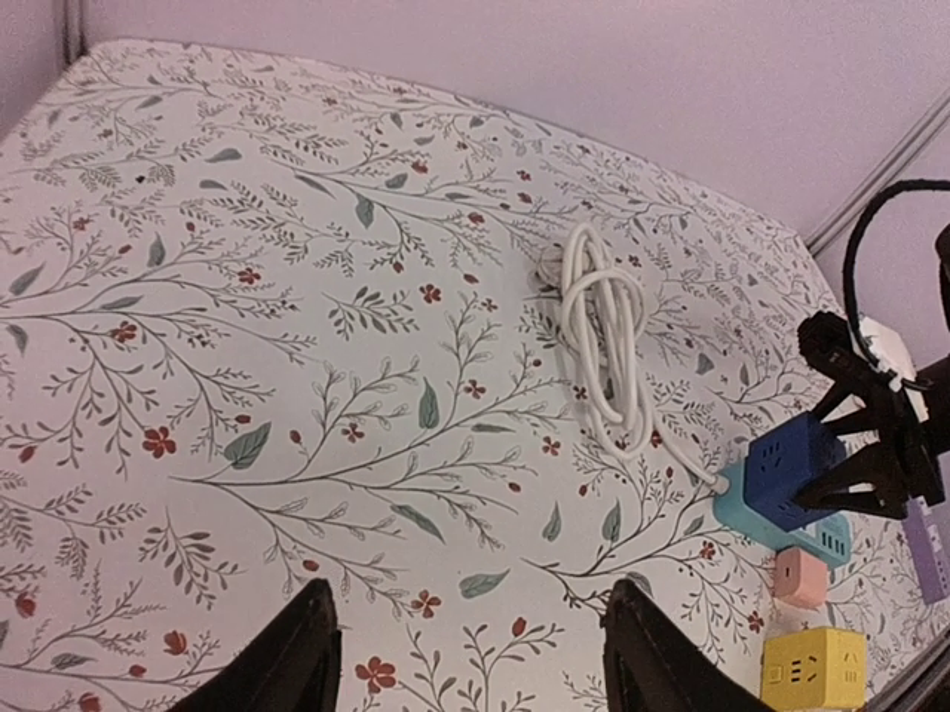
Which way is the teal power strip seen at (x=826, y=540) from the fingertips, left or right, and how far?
29.5 centimetres right
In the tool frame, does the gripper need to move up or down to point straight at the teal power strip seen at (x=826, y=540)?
down
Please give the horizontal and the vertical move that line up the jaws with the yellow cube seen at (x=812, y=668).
22.9 centimetres right; 20.8 centimetres down
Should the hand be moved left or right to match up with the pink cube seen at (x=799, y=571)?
right
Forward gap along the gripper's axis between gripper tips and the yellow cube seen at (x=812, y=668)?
approximately 6.6 centimetres
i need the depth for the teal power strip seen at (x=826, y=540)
approximately 32.9 centimetres
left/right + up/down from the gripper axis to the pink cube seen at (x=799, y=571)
25.2 centimetres right; 19.8 centimetres down
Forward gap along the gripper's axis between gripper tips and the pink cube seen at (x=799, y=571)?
approximately 14.6 centimetres
